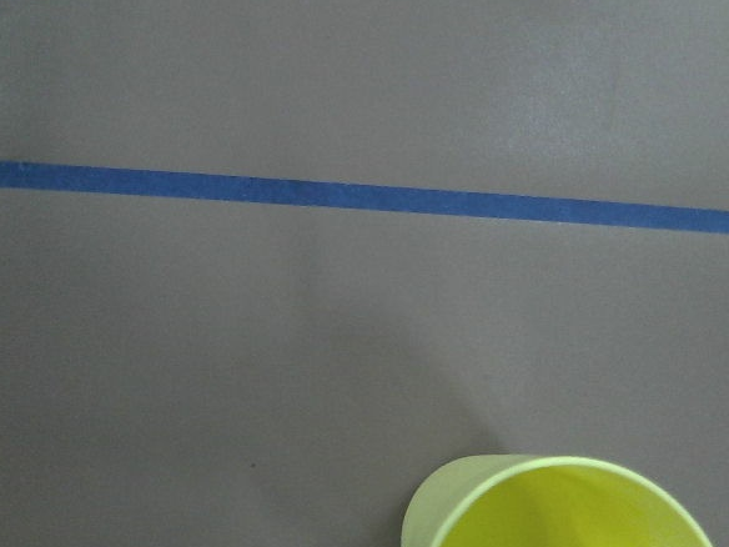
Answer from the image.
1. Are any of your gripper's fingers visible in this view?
No, none are visible.
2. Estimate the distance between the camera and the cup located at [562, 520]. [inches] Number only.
8.2
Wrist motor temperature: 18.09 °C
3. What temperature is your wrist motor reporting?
18.09 °C
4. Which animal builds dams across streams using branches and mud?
The beaver.
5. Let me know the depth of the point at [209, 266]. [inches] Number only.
8.5
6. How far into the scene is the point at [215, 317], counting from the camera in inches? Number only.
8.4
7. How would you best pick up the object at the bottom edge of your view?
Pinch its rim gently.
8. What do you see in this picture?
A yellow cup-like container is partly visible at the bottom right of a plain greyish surface, with a strip of blue tape running across it.
